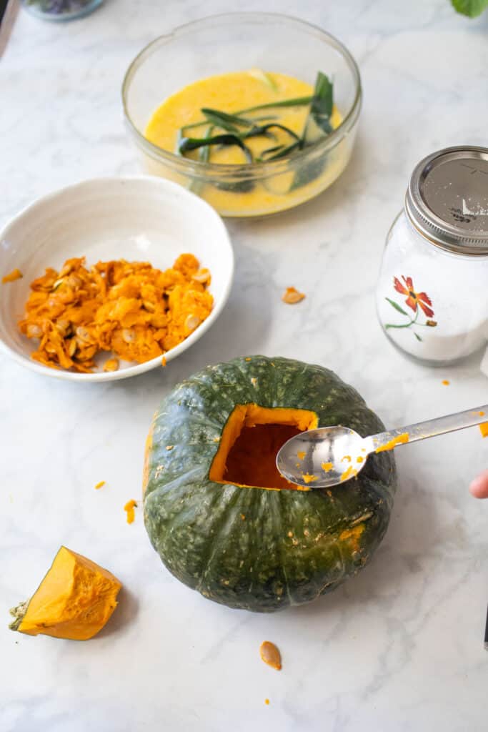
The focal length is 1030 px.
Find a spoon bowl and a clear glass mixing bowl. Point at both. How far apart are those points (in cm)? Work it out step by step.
Spoon bowl: pixel (322, 457), depth ≈ 65.6 cm
Clear glass mixing bowl: pixel (245, 54), depth ≈ 97.8 cm
Difference across the image ≈ 35.7 cm
Depth difference = 97.8 - 65.6 = 32.2 cm
Total distance = √(difference across the image² + depth difference²) = √(35.7² + 32.2²) = 48.1 cm
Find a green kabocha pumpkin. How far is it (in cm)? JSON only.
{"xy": [246, 490], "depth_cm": 63.7}
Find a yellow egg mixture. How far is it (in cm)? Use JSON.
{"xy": [234, 103], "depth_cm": 92.8}
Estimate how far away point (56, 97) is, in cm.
99.6
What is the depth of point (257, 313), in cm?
83.7
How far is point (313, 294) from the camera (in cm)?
84.4
